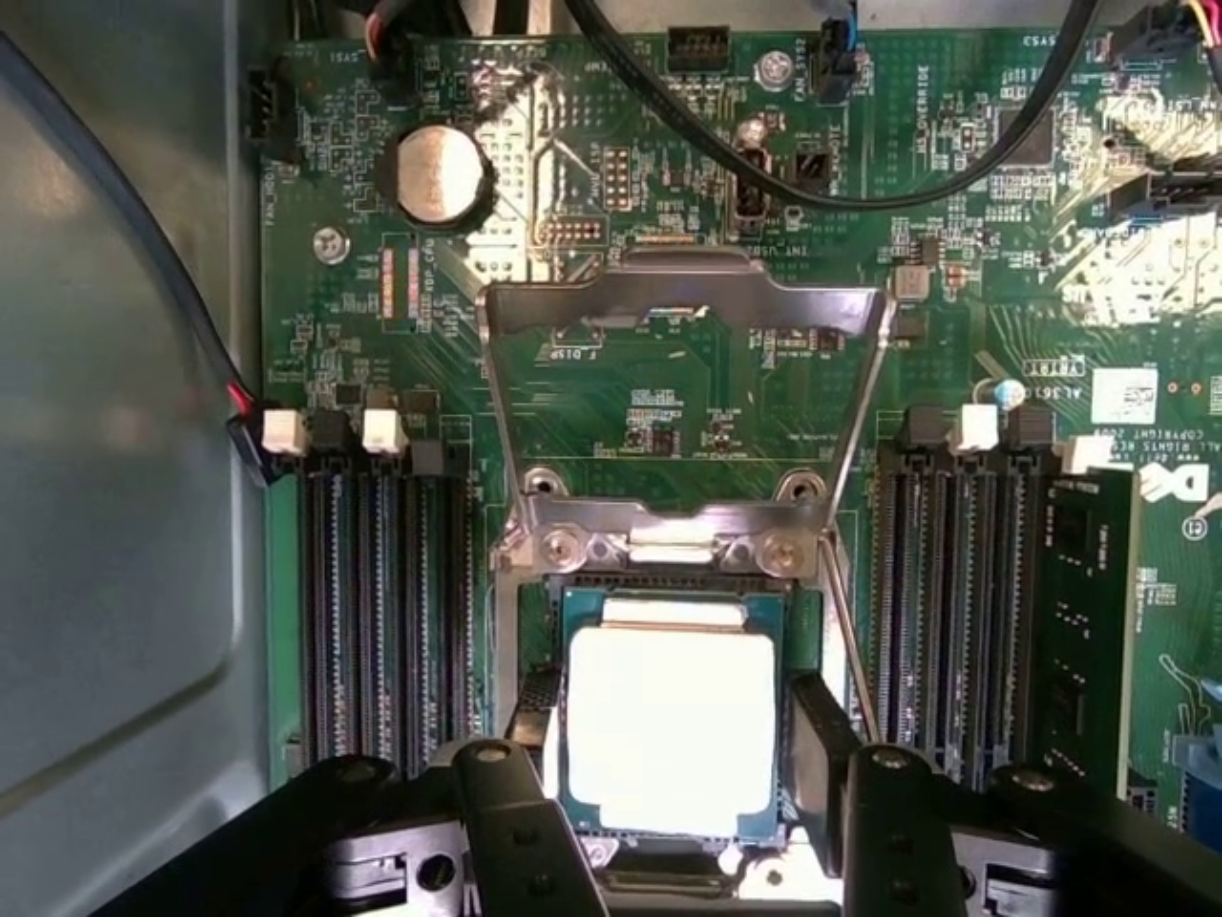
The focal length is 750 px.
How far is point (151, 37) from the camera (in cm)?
13.2
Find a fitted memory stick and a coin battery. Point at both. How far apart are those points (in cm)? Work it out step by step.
Fitted memory stick: at (1081, 631), depth ≈ 14.0 cm
Coin battery: at (442, 176), depth ≈ 15.8 cm
Gap in the image plane ≈ 15.5 cm
Depth gap = 15.8 - 14.0 = 1.8 cm
Straight-line distance = sqrt(gap in the image plane^2 + depth gap^2) = sqrt(15.5^2 + 1.8^2) = 15.6 cm
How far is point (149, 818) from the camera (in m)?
0.136
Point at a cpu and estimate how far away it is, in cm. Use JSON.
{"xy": [674, 725], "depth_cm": 15.8}
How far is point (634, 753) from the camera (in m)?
0.159
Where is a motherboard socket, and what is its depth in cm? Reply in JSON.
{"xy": [659, 558], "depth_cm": 15.9}
